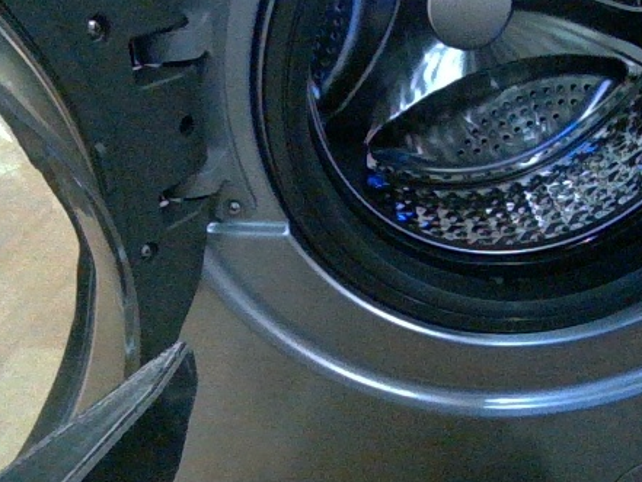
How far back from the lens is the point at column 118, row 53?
~28.1 cm
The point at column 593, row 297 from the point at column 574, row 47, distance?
~44.6 cm
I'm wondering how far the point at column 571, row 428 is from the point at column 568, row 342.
~10.0 cm
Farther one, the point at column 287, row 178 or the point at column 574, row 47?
the point at column 574, row 47
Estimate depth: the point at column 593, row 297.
~44.3 cm
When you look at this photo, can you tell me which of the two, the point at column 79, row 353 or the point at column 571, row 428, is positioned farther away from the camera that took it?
the point at column 571, row 428
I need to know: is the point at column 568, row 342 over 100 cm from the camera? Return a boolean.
false
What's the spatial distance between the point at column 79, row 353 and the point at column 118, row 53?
~15.0 cm
